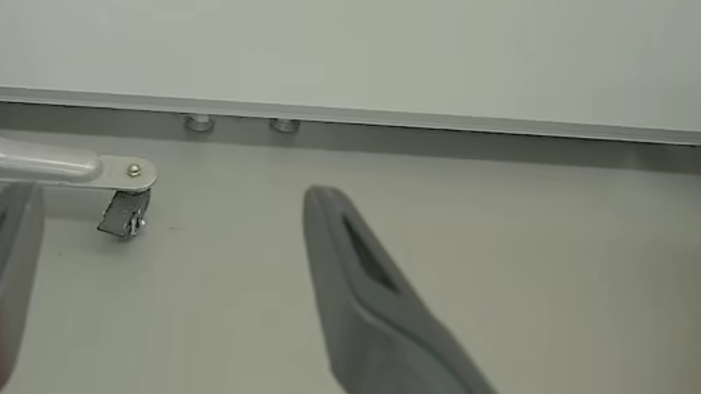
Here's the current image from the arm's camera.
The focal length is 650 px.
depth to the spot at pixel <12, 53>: 619 millimeters
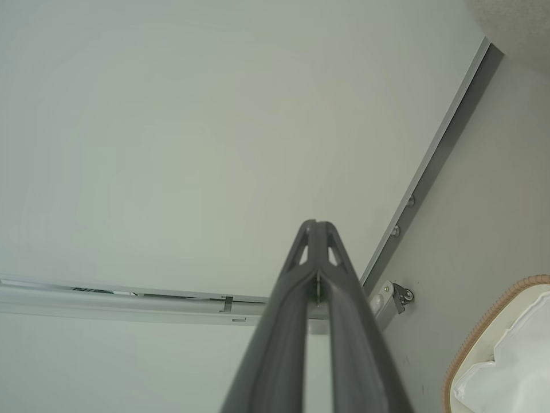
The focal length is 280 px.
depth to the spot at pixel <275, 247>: 788 millimeters
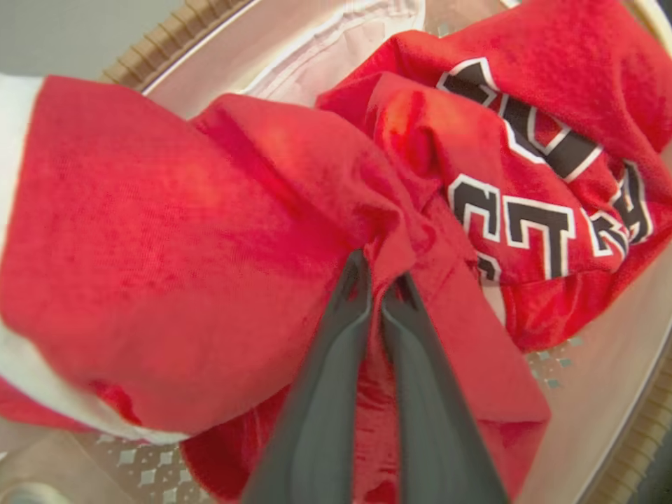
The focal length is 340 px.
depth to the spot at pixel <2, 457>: 116 millimeters
